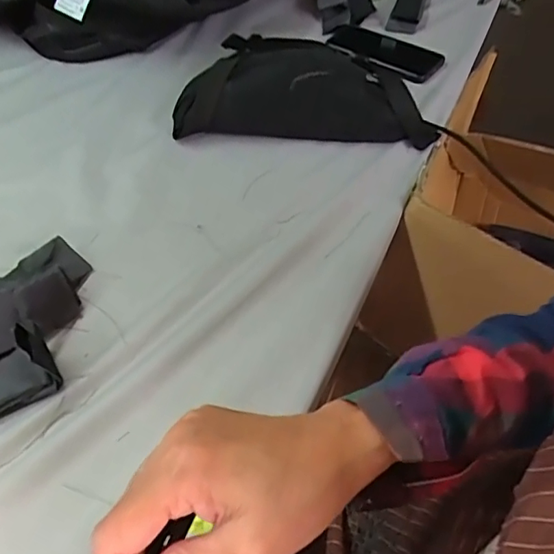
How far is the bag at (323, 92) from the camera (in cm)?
66.0
